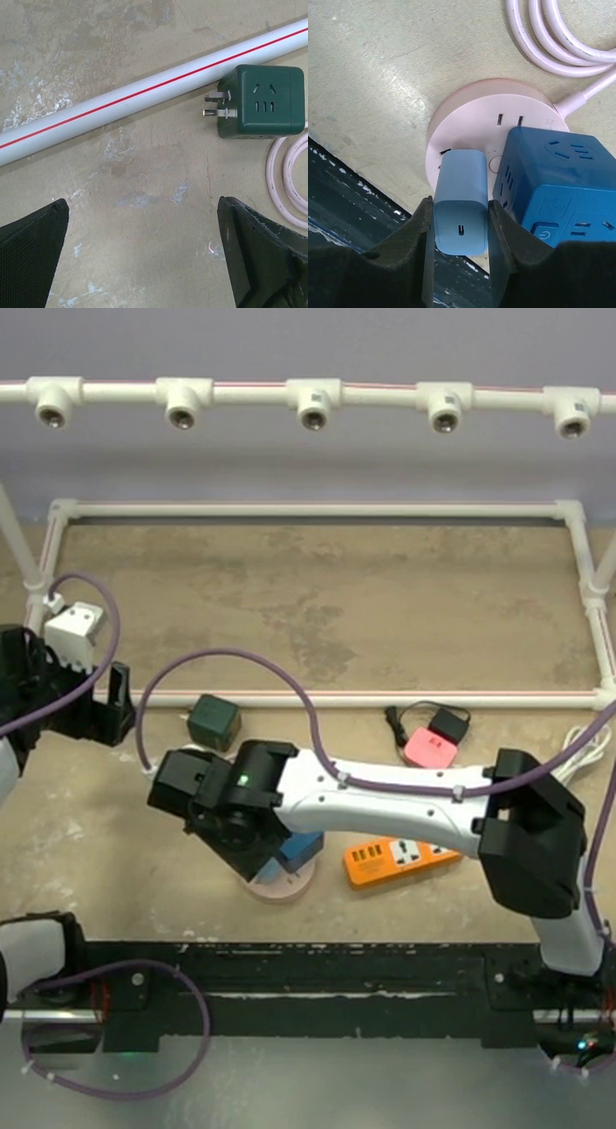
The camera's distance to the green cube at pixel (261, 101) comes out to 216 mm.
Laterally, the green cube at pixel (261, 101) lies away from the gripper tips by 86 mm to the right.
From the lens, the white pipe at pixel (98, 109) is about 230 mm away.
The white pipe at pixel (98, 109) is positioned to the gripper's left.
